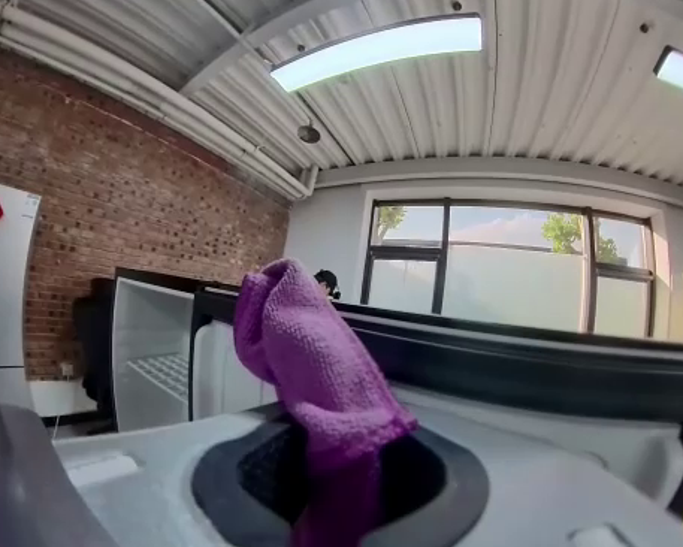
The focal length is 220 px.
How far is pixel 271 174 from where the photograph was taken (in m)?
2.292

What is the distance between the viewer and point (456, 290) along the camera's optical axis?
227.8cm

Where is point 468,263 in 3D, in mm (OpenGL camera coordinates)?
(1372, 119, -2258)

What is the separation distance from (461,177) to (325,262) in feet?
5.921

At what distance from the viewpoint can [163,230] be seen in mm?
1631

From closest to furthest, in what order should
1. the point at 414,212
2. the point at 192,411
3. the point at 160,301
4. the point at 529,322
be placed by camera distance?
the point at 192,411, the point at 160,301, the point at 529,322, the point at 414,212

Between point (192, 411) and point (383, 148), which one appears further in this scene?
point (383, 148)

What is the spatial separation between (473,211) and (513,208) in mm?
459

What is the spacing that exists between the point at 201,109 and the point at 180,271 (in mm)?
1359

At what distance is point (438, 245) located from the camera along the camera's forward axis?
2401 millimetres

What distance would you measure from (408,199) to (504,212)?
1111mm

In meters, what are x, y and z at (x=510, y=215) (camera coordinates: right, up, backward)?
(1.844, 0.657, -2.118)

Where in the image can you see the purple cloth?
[308, 374]

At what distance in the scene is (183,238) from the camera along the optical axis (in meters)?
1.793

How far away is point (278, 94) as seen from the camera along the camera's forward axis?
163.4 cm

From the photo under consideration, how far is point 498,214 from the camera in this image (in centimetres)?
217.8

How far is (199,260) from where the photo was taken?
6.417ft

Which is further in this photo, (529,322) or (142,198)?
(529,322)
